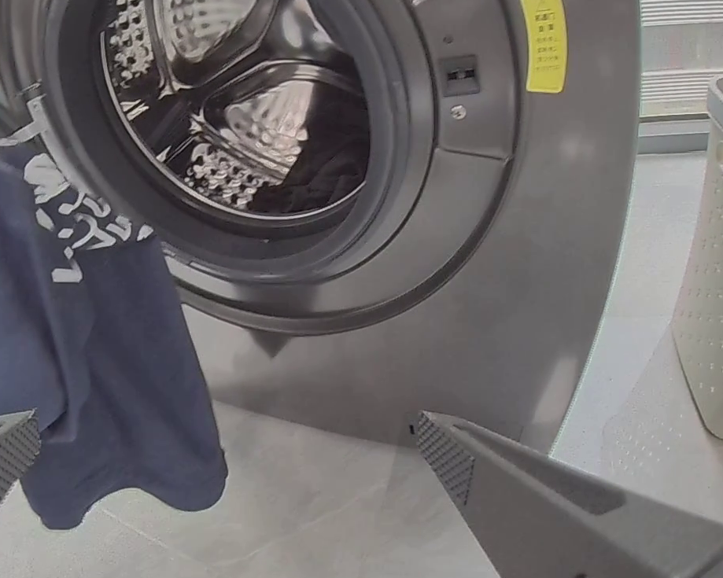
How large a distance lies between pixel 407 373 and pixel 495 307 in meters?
0.13

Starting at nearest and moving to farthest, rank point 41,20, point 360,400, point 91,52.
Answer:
1. point 41,20
2. point 91,52
3. point 360,400

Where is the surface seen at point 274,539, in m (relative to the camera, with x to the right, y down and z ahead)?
(-0.087, 0.321, 0.484)

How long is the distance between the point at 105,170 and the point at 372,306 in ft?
0.96

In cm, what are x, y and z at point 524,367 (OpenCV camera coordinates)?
(14.4, 7.0, 37.0)

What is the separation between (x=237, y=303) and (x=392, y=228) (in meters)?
0.20

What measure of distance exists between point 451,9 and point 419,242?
6.26 inches

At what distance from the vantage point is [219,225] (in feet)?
1.37

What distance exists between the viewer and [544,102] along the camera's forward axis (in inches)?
8.27

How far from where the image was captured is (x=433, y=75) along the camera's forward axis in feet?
0.72

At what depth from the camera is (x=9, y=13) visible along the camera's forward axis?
0.696 feet

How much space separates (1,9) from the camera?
20.8cm

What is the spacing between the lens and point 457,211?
0.28 metres

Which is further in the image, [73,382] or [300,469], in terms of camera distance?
[300,469]

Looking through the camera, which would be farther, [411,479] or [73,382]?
[411,479]

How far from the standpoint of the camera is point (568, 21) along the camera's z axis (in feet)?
0.58

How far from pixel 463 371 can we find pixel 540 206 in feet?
0.61

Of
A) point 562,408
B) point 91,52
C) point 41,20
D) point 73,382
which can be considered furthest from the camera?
point 562,408

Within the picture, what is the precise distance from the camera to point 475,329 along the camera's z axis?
0.35 m

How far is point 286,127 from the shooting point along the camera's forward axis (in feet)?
1.92

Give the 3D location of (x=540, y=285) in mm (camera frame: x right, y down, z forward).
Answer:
(129, 1, 301)

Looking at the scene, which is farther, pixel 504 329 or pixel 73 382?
pixel 504 329

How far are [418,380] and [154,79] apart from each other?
573mm
